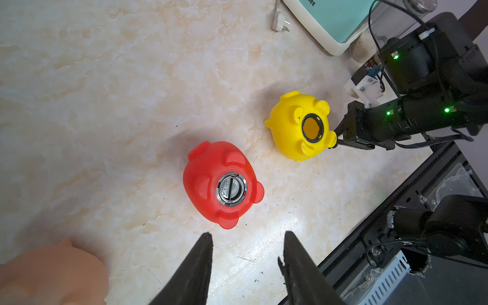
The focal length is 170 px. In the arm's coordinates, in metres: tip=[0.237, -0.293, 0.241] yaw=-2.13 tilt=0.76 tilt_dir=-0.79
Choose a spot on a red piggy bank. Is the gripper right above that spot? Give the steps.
Red piggy bank: at (222, 186)
Going straight down, the gripper lands at: (223, 216)
Error right in the image ≈ -0.003 m
Error up in the image ≈ 0.036 m
Image right, in the arm's axes = (cos(yaw), sin(yaw)) = (cos(-2.13), sin(-2.13)) = (-0.531, -0.848)
Image up, in the arm's axes = (-sin(yaw), cos(yaw)) = (0.848, -0.531)
Move = error right · image right + error up · image up = -0.003 · (-0.531, -0.848) + 0.036 · (0.848, -0.531) = (0.032, -0.017) m
Goal = tip + move = (0.237, -0.293) + (0.032, -0.017) = (0.269, -0.310) m
Length of the move = √(0.032² + (-0.017)²) = 0.036 m
Lined up (within 0.02 m)? 0.036 ≥ 0.02, so no
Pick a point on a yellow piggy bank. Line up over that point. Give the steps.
Yellow piggy bank: at (297, 123)
Going straight down, the gripper lands at: (223, 216)
Error right in the image ≈ 0.112 m
Error up in the image ≈ 0.129 m
Image right, in the arm's axes = (cos(yaw), sin(yaw)) = (cos(-2.13), sin(-2.13)) = (-0.531, -0.848)
Image up, in the arm's axes = (-sin(yaw), cos(yaw)) = (0.848, -0.531)
Move = error right · image right + error up · image up = 0.112 · (-0.531, -0.848) + 0.129 · (0.848, -0.531) = (0.050, -0.163) m
Goal = tip + move = (0.237, -0.293) + (0.050, -0.163) = (0.287, -0.456) m
Length of the move = √(0.050² + (-0.163)²) = 0.170 m
Lined up to begin with (within 0.02 m)? 0.170 ≥ 0.02, so no
